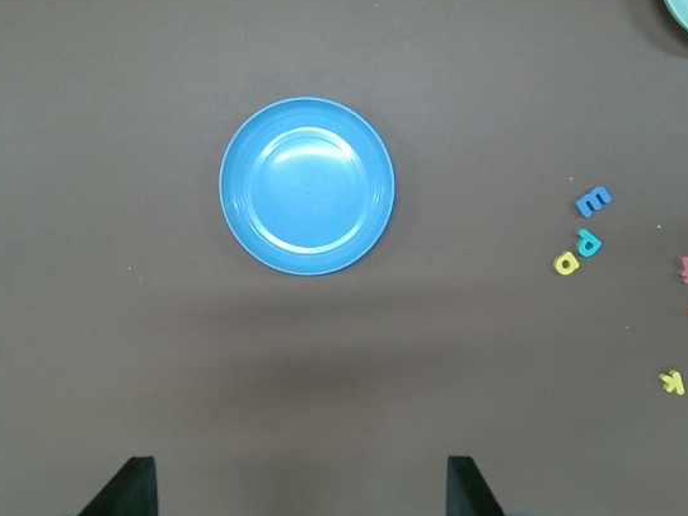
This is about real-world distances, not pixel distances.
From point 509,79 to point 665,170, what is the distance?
0.711 feet

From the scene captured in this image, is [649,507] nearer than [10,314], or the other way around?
[10,314]

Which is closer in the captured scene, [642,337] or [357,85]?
[357,85]

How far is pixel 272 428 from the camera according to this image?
623 millimetres

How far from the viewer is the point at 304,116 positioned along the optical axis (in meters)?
0.556

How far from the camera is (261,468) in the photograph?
24.83 inches

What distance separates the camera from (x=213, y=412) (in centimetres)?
61.8

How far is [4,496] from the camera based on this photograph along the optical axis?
62.9 cm

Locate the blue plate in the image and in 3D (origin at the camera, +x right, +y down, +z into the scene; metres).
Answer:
(307,184), at (-0.043, -0.084, 0.572)

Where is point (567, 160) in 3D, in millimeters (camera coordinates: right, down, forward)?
(261, -113, 582)

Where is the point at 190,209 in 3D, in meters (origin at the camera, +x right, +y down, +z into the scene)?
(-0.181, -0.057, 0.580)

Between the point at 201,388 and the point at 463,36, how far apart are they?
20.46 inches

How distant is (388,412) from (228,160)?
36.5cm

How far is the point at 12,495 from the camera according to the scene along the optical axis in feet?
2.064

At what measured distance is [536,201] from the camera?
0.589 m

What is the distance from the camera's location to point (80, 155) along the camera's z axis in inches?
22.36

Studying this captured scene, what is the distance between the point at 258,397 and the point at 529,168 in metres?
0.431

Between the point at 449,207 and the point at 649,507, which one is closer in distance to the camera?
the point at 449,207
